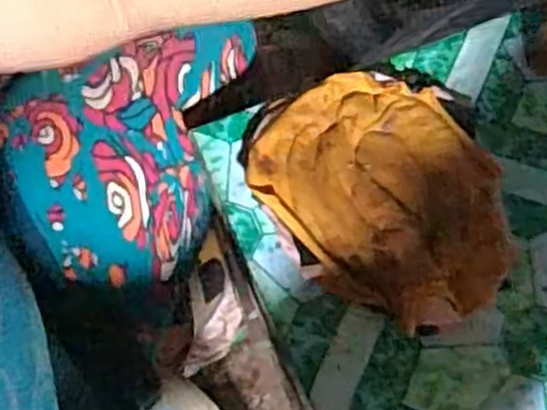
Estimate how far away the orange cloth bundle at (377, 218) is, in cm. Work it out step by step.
Opposite edges: (320, 80), (457, 323)
True size ≈ 15.9 cm
Apparent size = √((457 - 320)² + (323 - 80)²) = 279 px
Focal length ≈ 790 px
Distance = focal length · true size / apparent size = 790 · 15.9 / 279 = 45.0 cm
